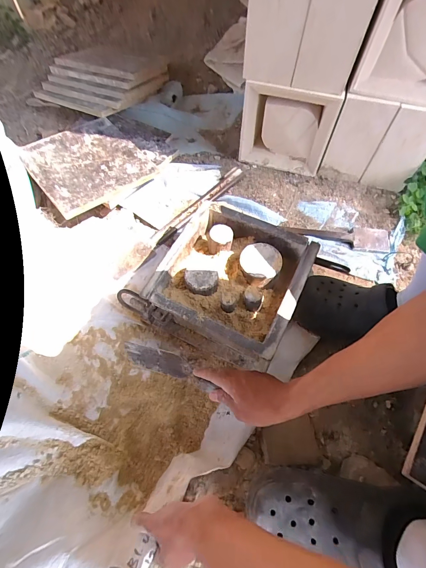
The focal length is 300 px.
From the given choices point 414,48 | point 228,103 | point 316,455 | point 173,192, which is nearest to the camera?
point 316,455

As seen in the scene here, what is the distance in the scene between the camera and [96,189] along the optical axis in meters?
0.659

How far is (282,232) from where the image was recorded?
556 mm

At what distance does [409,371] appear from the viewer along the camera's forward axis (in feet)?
1.019

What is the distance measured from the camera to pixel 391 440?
50.3 cm

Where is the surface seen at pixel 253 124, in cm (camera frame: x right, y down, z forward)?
(9.5, -36.9, 70.3)

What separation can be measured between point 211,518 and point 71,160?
0.715 metres

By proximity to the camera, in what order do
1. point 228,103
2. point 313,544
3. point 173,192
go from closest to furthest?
point 313,544 < point 173,192 < point 228,103

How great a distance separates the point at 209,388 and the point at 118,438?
6.76 inches

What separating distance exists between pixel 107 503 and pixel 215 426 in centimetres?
19.0

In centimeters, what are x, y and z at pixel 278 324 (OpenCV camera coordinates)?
(10.2, 6.4, 47.5)

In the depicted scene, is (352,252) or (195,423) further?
(352,252)

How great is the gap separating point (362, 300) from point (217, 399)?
0.306m

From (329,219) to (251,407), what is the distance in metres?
0.494

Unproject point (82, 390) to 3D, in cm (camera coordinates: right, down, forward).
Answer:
(-23.1, 18.9, 53.7)

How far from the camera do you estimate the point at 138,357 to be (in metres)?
0.535

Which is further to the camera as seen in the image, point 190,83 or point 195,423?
point 190,83

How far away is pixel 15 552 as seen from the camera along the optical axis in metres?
0.406

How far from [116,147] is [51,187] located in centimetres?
18.4

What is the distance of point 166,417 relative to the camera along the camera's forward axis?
51.1 centimetres

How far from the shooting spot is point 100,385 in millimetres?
541

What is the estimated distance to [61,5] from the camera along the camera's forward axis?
1.029m

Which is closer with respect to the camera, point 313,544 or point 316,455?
point 313,544
